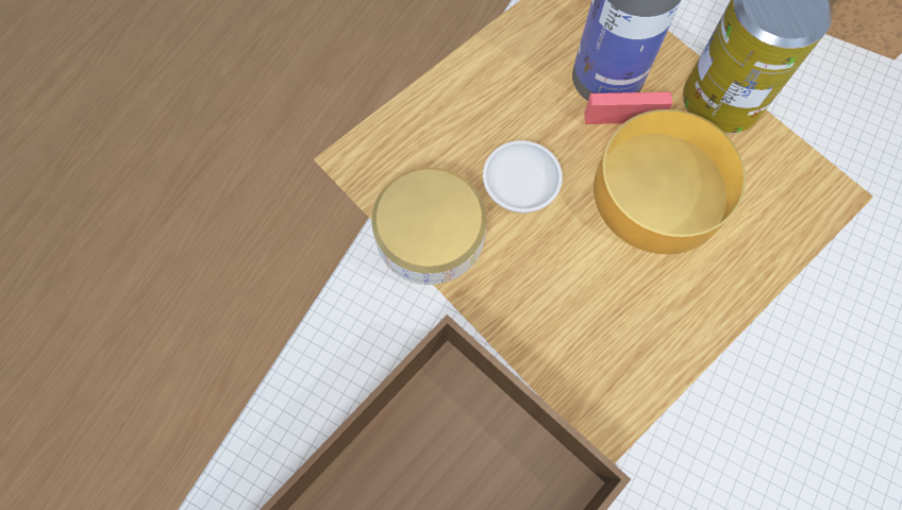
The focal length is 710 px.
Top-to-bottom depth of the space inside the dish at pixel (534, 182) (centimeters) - 1.1 cm
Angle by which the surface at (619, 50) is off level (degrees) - 90°
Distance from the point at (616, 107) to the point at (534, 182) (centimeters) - 8.7 cm
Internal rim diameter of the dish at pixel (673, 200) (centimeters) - 10.3 cm
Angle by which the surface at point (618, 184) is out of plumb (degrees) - 90°
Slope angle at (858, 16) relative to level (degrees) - 90°
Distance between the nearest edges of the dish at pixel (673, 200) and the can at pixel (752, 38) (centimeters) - 1.6 cm
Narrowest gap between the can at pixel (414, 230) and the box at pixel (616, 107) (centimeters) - 11.7 cm
